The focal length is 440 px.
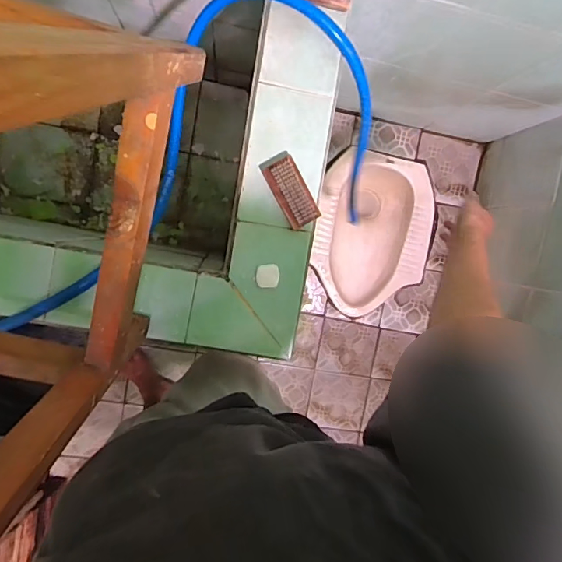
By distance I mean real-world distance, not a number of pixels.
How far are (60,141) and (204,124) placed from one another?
38.6 centimetres

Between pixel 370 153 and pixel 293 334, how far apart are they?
0.817m

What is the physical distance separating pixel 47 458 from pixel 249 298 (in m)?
0.356

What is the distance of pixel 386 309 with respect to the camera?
4.465 ft

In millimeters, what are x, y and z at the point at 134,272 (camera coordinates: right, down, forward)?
(-154, -9, 460)

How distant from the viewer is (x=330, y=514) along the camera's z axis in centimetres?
28.7

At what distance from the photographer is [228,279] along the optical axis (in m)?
0.660

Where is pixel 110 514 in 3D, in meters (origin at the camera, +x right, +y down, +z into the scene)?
(-0.142, 0.194, 0.364)

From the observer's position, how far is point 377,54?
0.902 m

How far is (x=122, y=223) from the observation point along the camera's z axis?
1.369 ft

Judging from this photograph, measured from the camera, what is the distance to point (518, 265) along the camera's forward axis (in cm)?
113.0

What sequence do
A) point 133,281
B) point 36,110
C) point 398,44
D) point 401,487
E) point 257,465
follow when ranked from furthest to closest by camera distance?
point 398,44, point 133,281, point 257,465, point 401,487, point 36,110

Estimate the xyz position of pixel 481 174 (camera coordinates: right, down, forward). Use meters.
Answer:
(0.598, -0.317, 1.305)

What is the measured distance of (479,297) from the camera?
1155mm

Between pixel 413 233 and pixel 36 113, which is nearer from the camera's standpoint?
pixel 36 113

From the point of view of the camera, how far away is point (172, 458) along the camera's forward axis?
399 millimetres

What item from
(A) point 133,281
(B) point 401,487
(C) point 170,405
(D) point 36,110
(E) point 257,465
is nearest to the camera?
(D) point 36,110

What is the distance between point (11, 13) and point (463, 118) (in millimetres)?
1058

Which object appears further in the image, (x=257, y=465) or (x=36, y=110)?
(x=257, y=465)

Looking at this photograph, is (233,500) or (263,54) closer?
(233,500)

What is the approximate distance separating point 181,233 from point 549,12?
37.34 inches

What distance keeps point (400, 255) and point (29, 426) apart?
113.1cm

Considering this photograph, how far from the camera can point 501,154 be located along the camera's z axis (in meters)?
1.221
